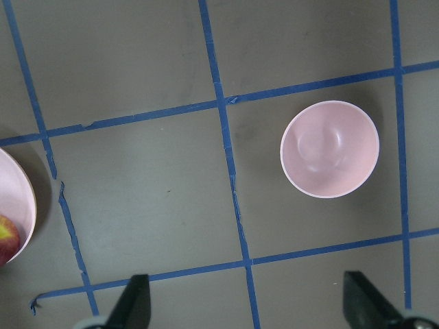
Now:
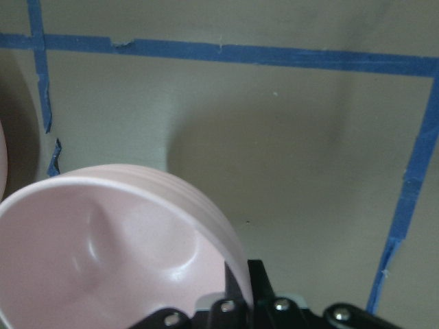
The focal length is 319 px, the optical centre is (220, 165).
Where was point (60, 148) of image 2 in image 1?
[63, 185]
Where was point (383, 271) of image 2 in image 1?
[234, 192]
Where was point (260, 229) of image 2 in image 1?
[176, 192]
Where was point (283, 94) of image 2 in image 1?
[165, 128]
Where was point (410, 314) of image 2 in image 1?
[254, 209]
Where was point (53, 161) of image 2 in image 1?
[60, 194]
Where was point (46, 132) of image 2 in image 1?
[54, 179]
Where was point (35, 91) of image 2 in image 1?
[45, 159]
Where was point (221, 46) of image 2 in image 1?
[133, 115]
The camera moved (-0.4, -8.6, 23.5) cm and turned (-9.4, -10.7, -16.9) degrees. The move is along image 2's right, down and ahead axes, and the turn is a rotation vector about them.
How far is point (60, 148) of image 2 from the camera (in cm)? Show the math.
Same point in image 1: (63, 185)
Lens distortion: small
With the camera's turn undone = (63, 185) rotated by (9.4, 10.7, 16.9) degrees = (138, 98)
Parallax in x = 138 - 60 = 78 px
Pixels from centre = 138 - 220 = -82 px
Depth = (focal length × move right - pixels from centre × move ahead) / parallax = (319 × (-0.4) - (-82) × 23.5) / 78 = (-127.6 - (-1927)) / 78 = 1799.4 / 78 = 23.1 cm
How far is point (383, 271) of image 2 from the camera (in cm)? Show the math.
Same point in image 1: (234, 192)
Lens distortion: small
With the camera's turn undone = (234, 192) rotated by (9.4, 10.7, 16.9) degrees = (293, 152)
Parallax in y = 152 - 271 = -119 px
Pixels from centre = 152 - 165 = -13 px
Depth = (focal length × move down - pixels from centre × move ahead) / parallax = (319 × (-8.6) - (-13) × 23.5) / (-119) = (-2743.4 - (-305.5)) / (-119) = -2437.9 / (-119) = 20.5 cm
